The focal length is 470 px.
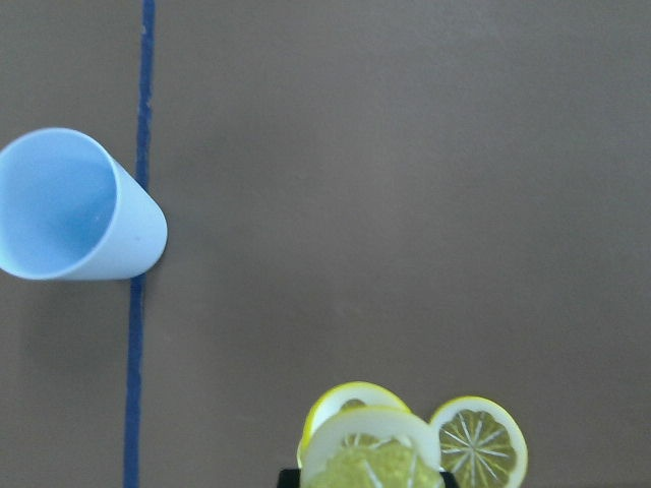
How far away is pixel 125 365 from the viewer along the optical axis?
30.1 cm

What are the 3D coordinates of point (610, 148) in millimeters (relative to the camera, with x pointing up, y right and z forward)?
(61, 184, 303)

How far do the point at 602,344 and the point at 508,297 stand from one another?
6.0cm

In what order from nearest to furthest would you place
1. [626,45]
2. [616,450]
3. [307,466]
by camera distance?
[307,466] < [616,450] < [626,45]

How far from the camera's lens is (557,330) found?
0.935 feet

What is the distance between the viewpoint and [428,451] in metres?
0.124

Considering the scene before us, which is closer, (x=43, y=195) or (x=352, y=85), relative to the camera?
(x=43, y=195)

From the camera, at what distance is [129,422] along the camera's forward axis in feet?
0.964

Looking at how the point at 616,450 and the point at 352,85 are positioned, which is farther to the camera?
the point at 352,85

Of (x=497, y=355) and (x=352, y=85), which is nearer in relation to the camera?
(x=497, y=355)

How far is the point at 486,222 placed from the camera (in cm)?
30.1

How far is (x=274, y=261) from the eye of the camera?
12.09 inches

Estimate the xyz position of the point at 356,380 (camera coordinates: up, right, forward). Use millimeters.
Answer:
(-85, 18, 290)

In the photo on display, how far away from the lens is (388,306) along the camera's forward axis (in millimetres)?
296

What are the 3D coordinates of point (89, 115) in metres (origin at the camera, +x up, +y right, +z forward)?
(0.092, -0.171, 0.338)

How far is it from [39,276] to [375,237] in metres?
0.190

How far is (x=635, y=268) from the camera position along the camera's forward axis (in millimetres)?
288

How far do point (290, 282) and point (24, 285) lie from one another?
7.13 inches

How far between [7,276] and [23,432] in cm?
10.4

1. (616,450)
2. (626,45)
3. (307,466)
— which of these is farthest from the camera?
(626,45)

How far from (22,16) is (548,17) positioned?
1.276ft

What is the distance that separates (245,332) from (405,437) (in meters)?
0.190

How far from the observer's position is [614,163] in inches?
11.87
